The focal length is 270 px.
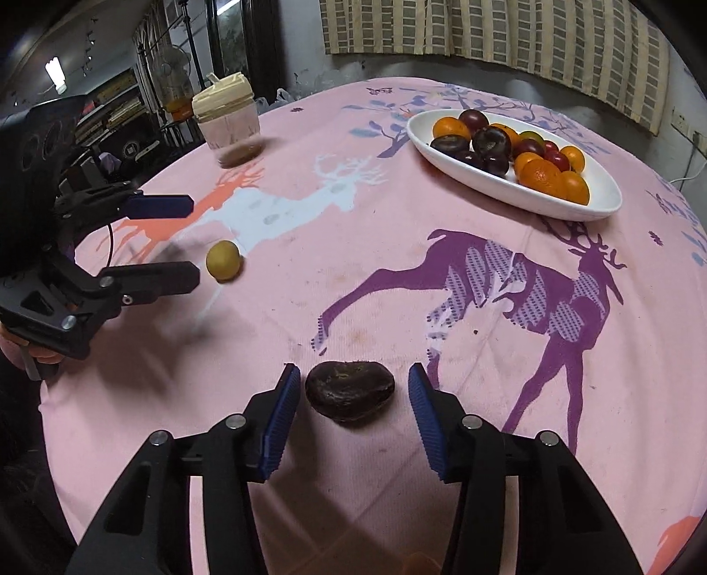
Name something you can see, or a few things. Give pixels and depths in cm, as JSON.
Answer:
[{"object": "dark wrinkled fruit", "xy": [349, 392], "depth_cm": 9.8}]

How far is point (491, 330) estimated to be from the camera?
135 mm

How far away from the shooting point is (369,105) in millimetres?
394

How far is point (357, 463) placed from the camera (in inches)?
4.05

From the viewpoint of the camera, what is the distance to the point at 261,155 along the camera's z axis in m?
0.30

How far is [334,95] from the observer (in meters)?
0.46

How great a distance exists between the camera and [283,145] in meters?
0.31

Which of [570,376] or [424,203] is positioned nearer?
[570,376]

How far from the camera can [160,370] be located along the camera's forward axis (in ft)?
0.45

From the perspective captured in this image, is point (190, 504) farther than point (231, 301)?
No

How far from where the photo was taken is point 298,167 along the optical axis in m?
0.27

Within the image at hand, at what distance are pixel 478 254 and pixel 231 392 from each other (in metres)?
0.17

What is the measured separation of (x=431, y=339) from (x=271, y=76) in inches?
66.05

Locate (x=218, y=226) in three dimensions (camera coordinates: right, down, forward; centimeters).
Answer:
(-12.4, -6.7, 21.8)

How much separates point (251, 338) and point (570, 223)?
0.884 ft

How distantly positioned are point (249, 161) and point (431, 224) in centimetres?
25.3

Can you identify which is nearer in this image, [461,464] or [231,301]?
[461,464]

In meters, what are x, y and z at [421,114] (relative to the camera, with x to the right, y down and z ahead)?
(0.082, -0.229, 0.270)
